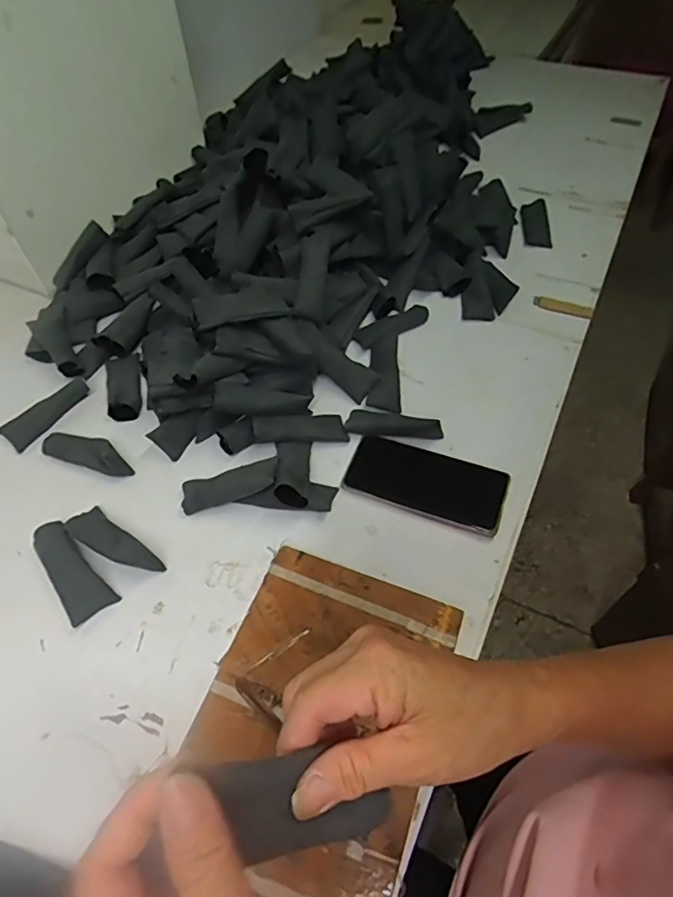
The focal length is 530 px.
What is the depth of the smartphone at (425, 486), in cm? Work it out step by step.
Edges: (351, 459), (502, 507)
Actual size across the view ≈ 16.2 cm
Apparent size = √((502 − 351)² + (507 − 459)²) = 158 px
Depth = focal length × actual size ÷ apparent size = 530 × 16.2 ÷ 158 = 54.3 cm
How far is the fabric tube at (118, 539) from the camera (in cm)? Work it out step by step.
Edges: (85, 512), (159, 572)
Actual size across the view ≈ 9.2 cm
Apparent size = √((159 − 85)² + (572 − 512)²) = 95 px
Depth = focal length × actual size ÷ apparent size = 530 × 9.2 ÷ 95 = 51.3 cm
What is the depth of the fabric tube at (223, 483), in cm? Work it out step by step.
Edges: (182, 500), (275, 473)
Actual size across the view ≈ 9.7 cm
Apparent size = √((275 − 182)² + (500 − 473)²) = 97 px
Depth = focal length × actual size ÷ apparent size = 530 × 9.7 ÷ 97 = 53.0 cm
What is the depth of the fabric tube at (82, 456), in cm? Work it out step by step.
Edges: (42, 442), (134, 471)
Actual size across the view ≈ 10.4 cm
Apparent size = √((134 − 42)² + (471 − 442)²) = 96 px
Depth = focal length × actual size ÷ apparent size = 530 × 10.4 ÷ 96 = 57.4 cm
